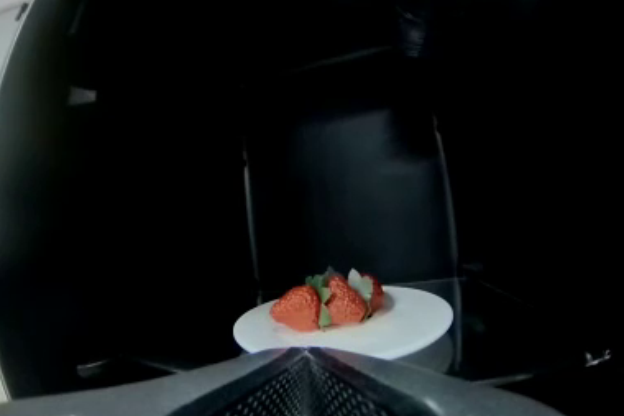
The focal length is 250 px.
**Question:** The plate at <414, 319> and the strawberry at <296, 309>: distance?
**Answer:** Approximately 0.080 metres

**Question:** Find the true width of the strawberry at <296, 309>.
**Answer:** Approximately 0.028 metres

